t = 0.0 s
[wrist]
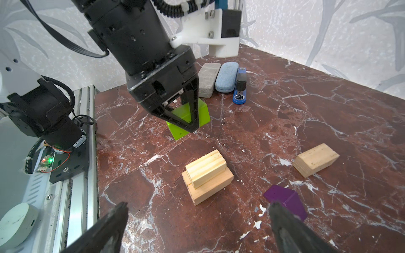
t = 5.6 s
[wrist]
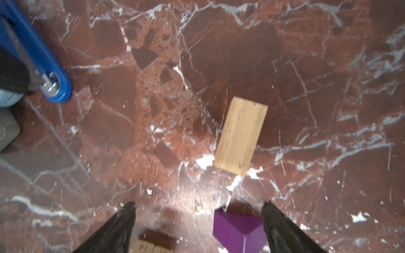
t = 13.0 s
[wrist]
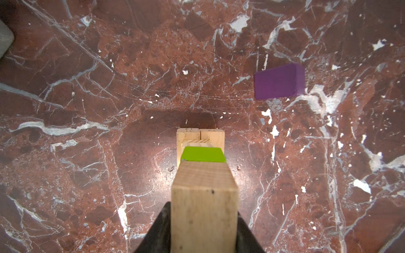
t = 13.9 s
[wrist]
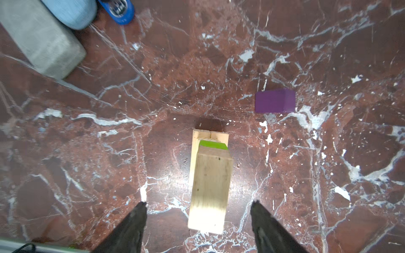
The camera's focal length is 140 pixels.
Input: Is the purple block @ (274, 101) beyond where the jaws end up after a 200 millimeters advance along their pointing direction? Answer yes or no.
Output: no
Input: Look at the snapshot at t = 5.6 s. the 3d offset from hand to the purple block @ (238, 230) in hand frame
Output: right 41 millimeters / down 55 millimeters / forward 18 millimeters
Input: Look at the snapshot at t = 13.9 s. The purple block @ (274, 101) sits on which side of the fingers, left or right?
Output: right
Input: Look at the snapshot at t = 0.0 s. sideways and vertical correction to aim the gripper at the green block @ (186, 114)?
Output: left 13 millimeters / up 15 millimeters
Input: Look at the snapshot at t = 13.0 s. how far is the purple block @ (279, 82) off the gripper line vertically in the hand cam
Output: up 60 millimeters
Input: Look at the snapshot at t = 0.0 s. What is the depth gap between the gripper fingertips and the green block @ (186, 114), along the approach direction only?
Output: 121 millimeters
